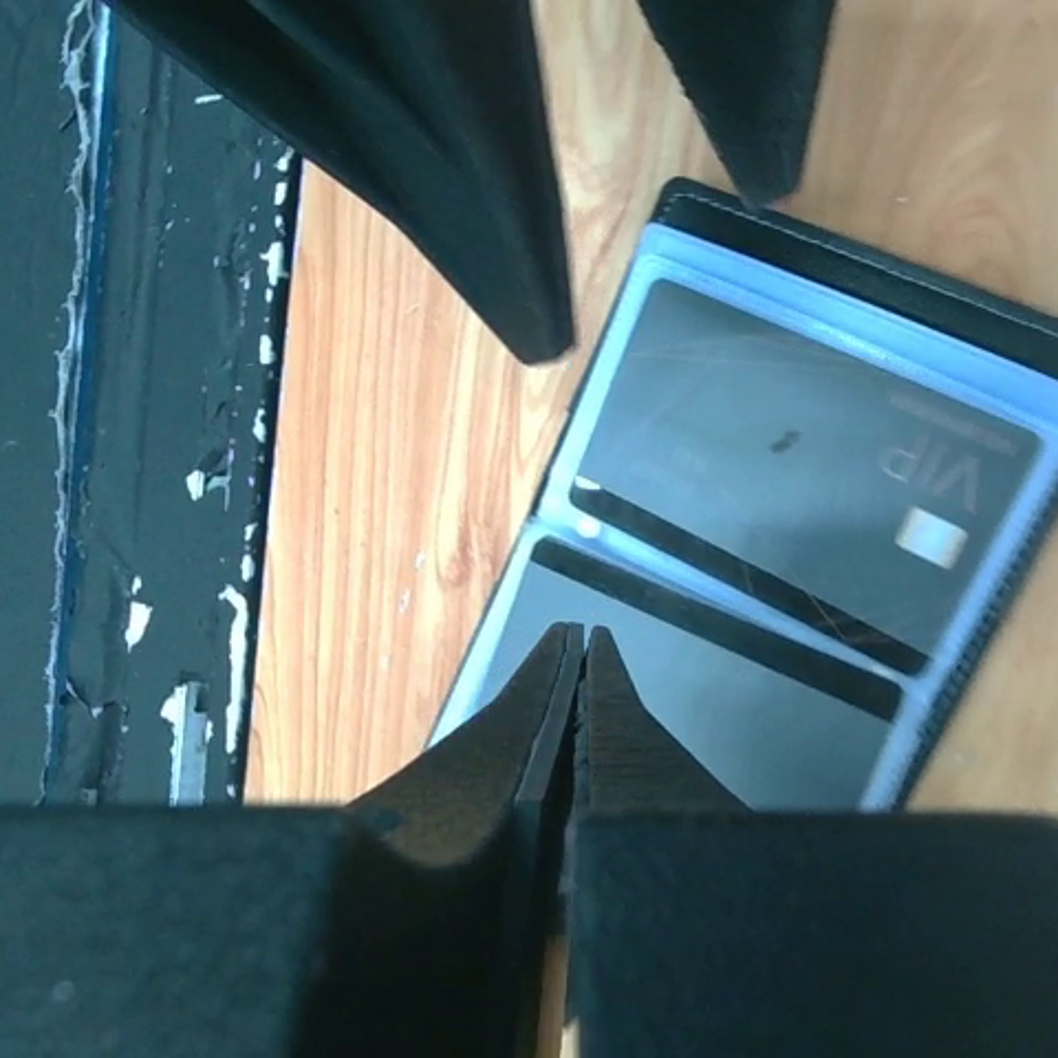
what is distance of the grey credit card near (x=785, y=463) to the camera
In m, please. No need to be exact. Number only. 0.20
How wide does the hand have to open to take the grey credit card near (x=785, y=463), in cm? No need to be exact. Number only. 5
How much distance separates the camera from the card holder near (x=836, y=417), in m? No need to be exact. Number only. 0.19
